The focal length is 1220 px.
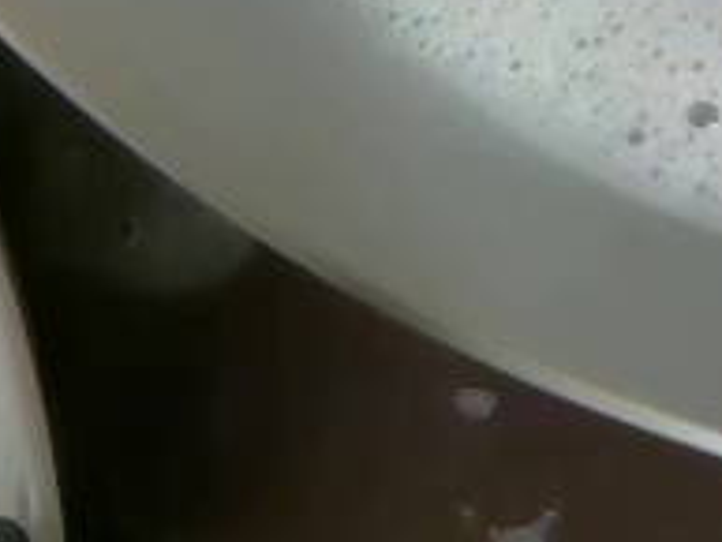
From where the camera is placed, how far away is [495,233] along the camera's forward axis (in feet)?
0.275

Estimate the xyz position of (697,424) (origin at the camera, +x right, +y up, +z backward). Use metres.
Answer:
(0.018, -0.008, -0.076)

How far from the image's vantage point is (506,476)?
0.100 m

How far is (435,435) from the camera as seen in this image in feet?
0.327

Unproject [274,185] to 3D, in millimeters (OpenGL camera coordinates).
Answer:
(-6, 6, -83)

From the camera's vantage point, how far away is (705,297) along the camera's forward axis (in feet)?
0.279

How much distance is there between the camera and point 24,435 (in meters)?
0.094

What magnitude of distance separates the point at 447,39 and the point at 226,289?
0.026 m

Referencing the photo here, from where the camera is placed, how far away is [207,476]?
0.102 metres

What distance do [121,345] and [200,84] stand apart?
0.082ft

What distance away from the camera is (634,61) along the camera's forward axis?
8.9 centimetres

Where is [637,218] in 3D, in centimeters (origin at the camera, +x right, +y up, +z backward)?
(1.8, 0.4, -8.9)

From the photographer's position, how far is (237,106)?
0.085 m

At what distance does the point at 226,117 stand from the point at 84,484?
0.037 meters

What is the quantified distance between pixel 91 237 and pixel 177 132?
0.054ft

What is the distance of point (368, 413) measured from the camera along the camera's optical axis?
9.9cm
